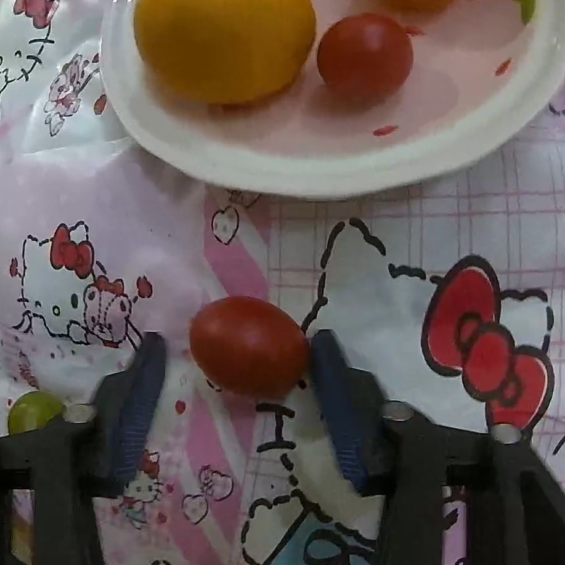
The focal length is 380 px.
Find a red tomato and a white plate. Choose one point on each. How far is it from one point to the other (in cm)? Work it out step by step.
Red tomato: pixel (244, 342), depth ~ 10.8 cm
White plate: pixel (487, 69), depth ~ 9.6 cm
Gap across the image ~ 11.7 cm
Depth gap = 10.8 - 9.6 = 1.2 cm
Distance = sqrt(gap across the image**2 + depth gap**2) = sqrt(11.7**2 + 1.2**2) = 11.8 cm
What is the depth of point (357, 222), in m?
0.117
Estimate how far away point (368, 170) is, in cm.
9.6
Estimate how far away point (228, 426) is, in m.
0.127
